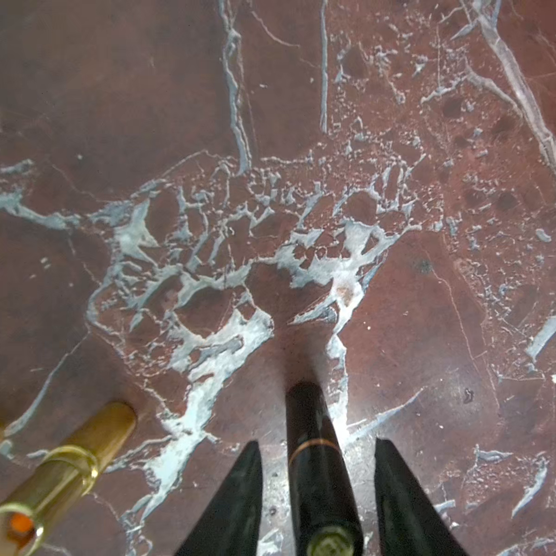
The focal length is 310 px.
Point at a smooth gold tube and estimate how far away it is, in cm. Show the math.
Pixel: (20, 522)
Edges: (41, 463), (78, 498)
Size in pixels = √((78 - 41)² + (498 - 463)²) = 51 px
Physical size ≈ 1.7 cm
Distance = focal length × physical size / size in pixels = 310 × 1.7 / 51 = 10.3 cm
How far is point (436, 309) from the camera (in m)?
0.163
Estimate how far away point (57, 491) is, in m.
0.102
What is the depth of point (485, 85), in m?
0.156
